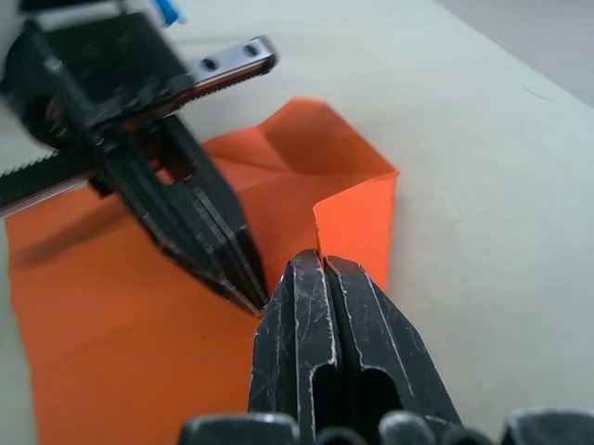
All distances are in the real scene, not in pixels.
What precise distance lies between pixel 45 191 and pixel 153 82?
0.049 m

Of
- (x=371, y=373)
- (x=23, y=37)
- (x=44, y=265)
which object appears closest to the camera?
(x=371, y=373)

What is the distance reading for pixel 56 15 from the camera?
107 millimetres

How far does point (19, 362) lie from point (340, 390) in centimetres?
13.0

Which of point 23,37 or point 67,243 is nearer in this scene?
point 23,37

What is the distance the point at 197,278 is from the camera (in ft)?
0.402

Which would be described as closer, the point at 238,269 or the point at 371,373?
the point at 371,373

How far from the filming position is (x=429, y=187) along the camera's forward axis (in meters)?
0.176

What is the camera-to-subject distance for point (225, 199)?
12.3cm

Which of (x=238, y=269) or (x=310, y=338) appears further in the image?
(x=238, y=269)

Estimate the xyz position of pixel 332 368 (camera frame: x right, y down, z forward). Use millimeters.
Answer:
(6, 24, 59)

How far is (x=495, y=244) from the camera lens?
0.157m

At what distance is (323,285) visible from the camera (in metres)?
0.075

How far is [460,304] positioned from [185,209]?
0.107 m

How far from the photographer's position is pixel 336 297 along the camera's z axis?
2.86 inches

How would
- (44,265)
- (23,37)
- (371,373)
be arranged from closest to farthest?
(371,373) → (23,37) → (44,265)

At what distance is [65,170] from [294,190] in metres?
0.087

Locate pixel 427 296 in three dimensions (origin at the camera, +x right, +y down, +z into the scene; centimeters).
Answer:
(5.0, 3.0, 13.9)

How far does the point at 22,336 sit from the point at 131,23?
0.390ft

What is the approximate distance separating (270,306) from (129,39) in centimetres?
9.7

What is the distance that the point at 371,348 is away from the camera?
61 mm

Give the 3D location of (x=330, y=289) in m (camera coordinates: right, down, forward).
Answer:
(0.007, 0.015, 0.076)

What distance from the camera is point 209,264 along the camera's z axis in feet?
0.378
